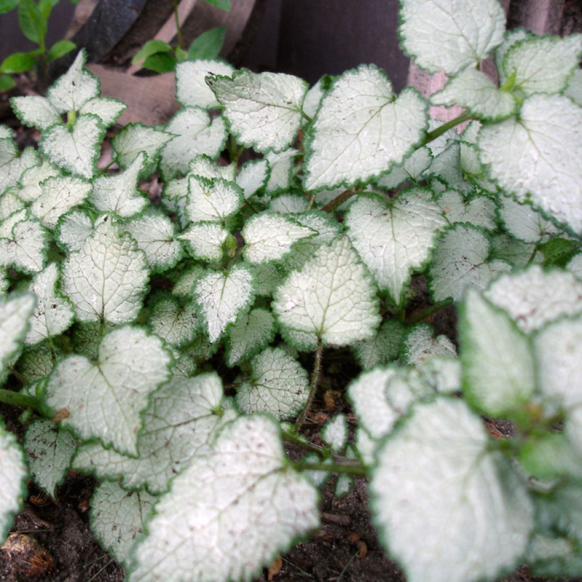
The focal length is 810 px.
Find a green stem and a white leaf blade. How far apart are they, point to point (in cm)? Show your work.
Green stem: at (314, 385), depth ~ 24.9 cm
White leaf blade: at (165, 435), depth ~ 22.8 cm
Gap in the image plane ~ 4.4 cm
Depth gap = 24.9 - 22.8 = 2.1 cm
Distance = sqrt(gap in the image plane**2 + depth gap**2) = sqrt(4.4**2 + 2.1**2) = 4.9 cm
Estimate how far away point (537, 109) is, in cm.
22.9
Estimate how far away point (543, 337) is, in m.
0.193
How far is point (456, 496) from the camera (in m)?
0.178
